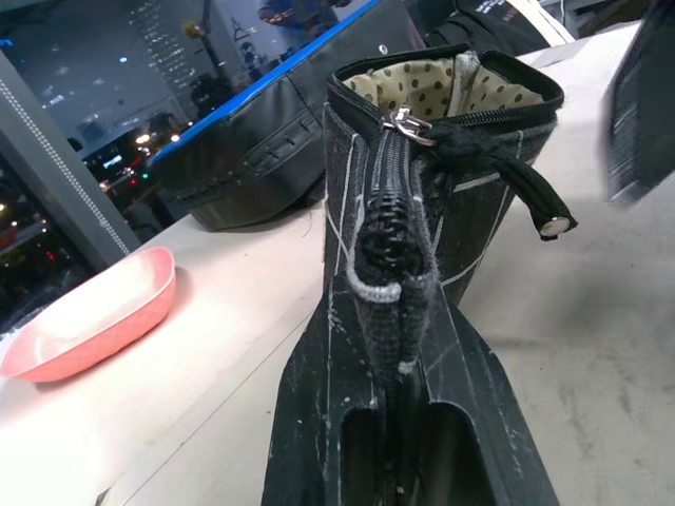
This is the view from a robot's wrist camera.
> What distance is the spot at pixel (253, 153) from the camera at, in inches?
about 15.0 inches
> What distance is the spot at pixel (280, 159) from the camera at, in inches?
about 15.2 inches
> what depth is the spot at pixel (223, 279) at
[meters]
about 0.376 meters
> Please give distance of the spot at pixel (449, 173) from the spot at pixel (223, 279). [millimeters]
about 313 millimeters
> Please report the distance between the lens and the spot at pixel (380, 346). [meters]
about 0.061 meters
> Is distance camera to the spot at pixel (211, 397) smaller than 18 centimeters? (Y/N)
N
